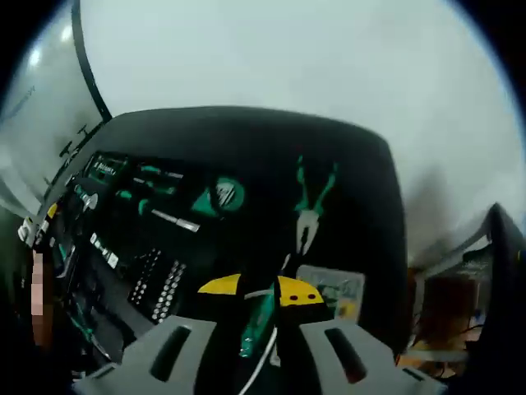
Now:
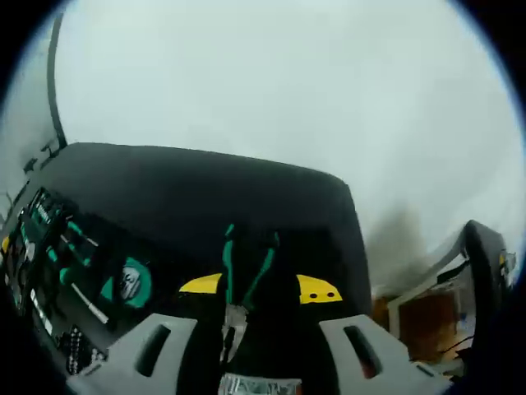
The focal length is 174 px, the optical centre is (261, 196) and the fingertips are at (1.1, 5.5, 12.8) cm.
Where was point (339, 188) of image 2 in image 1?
[380, 146]
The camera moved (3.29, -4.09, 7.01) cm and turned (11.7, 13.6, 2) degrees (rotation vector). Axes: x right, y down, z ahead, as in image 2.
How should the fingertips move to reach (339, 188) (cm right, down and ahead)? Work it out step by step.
Match in image 1: (380, 146)
Lens distortion: too large to triangulate
Estimated depth: about 29.3 cm
Right of the camera: about 14.2 cm
Down from the camera: about -1.4 cm
Offset = (right, down, depth) - fingertips = (14.2, -1.4, 29.3) - (1.1, 5.5, 12.8) = (13.1, -6.9, 16.5) cm
Between the fingers? no
